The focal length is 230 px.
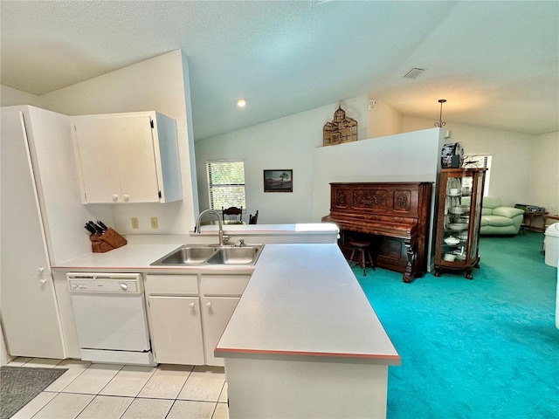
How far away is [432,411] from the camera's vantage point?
1.53 m

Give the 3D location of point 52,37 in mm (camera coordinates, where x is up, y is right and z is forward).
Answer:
(1239, -1636, 1672)

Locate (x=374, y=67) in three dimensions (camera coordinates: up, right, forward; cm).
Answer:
(219, 146, 357)

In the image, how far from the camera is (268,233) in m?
2.26

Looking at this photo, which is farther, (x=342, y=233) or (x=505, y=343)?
(x=342, y=233)

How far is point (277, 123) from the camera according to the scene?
17.7 feet

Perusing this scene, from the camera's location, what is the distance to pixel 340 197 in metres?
4.20

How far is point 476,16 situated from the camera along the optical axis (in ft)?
7.78

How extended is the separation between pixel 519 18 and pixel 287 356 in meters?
3.67

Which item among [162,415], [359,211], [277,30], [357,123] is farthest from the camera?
[357,123]

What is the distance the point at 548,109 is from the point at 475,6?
12.3 feet

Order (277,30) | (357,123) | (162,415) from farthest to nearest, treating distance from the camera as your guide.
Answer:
(357,123) → (277,30) → (162,415)

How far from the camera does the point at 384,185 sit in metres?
3.61

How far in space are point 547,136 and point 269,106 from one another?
6.83 m

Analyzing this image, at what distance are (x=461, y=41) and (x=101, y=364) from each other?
5106mm

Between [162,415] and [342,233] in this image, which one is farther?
[342,233]

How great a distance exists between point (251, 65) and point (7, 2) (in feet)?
6.02

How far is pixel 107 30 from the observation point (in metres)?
1.70

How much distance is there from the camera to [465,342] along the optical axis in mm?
2146

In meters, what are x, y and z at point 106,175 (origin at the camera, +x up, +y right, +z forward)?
(0.29, -1.48, 1.99)

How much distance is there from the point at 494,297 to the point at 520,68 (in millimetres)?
3076

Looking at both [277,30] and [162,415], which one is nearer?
[162,415]

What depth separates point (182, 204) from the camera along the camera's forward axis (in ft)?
7.62
